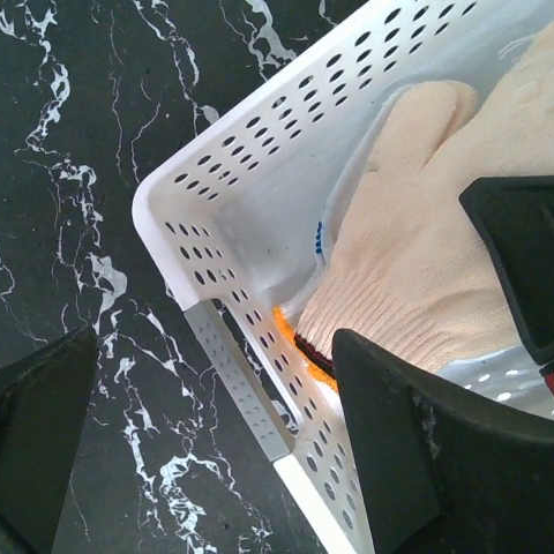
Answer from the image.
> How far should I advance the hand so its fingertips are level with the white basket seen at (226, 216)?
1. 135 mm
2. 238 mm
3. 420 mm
1. 135 mm
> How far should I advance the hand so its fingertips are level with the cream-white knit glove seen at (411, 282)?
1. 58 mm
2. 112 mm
1. 58 mm
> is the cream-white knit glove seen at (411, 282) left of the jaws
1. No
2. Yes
1. No
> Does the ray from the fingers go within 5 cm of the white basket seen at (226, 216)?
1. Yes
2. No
2. No
